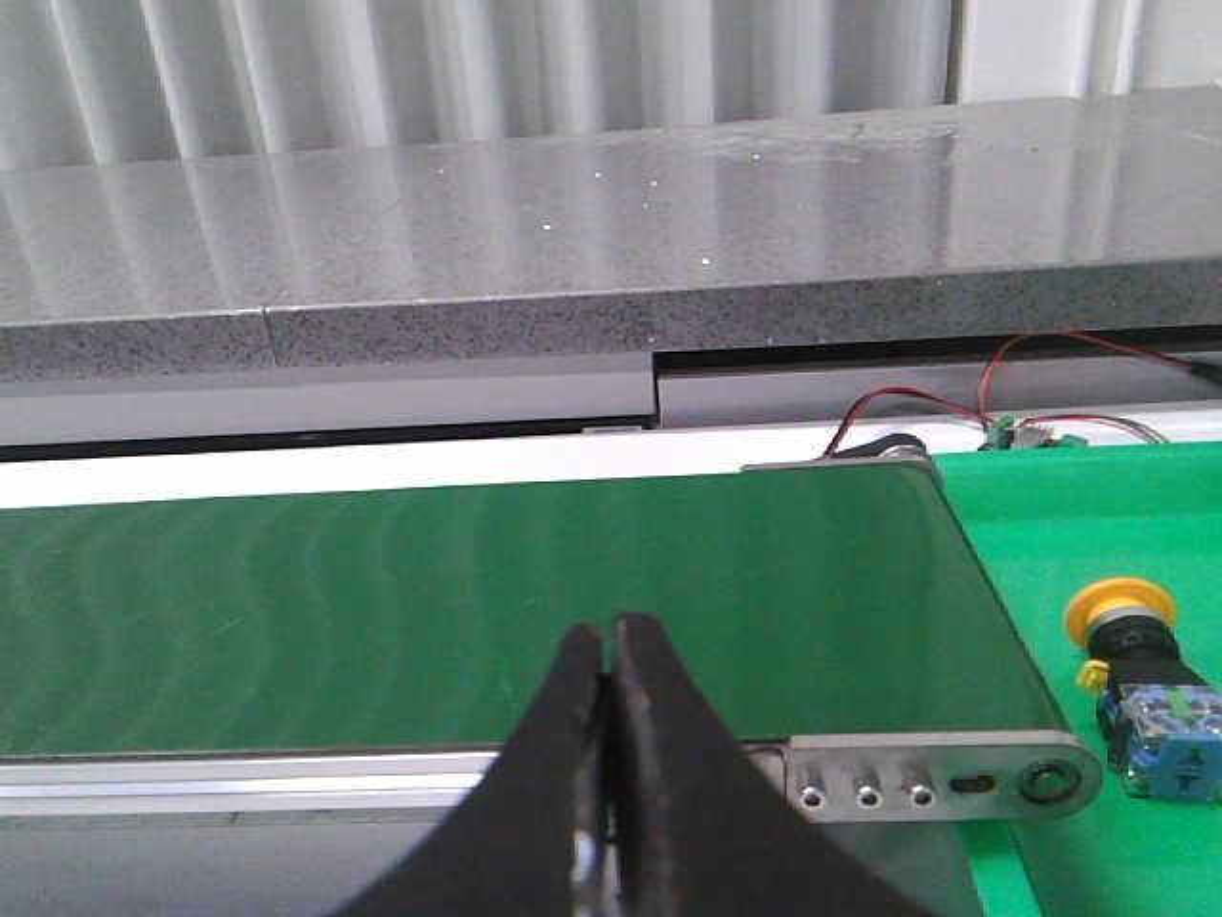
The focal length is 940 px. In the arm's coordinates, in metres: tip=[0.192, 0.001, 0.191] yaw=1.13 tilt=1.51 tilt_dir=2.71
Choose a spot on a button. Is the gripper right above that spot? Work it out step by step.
Button: pixel (1140, 686)
Going straight down, the gripper lands: below the image
Offset right in the image ≈ 0.159 m
Offset up in the image ≈ 0.164 m
Image right, in the arm's axes = (cos(yaw), sin(yaw)) = (cos(1.13), sin(1.13)) = (0.427, 0.904)
Image up, in the arm's axes = (-sin(yaw), cos(yaw)) = (-0.904, 0.427)
Move = offset right * image right + offset up * image up = 0.159 * (0.427, 0.904) + 0.164 * (-0.904, 0.427) = (-0.080, 0.214) m
New position = tip + move = (0.192, 0.001) + (-0.080, 0.214) = (0.112, 0.215) m
Distance to move = sqrt((-0.080)^2 + 0.214^2) = 0.228 m
Lined up (within 0.02 m)? 0.228 >= 0.02, so no
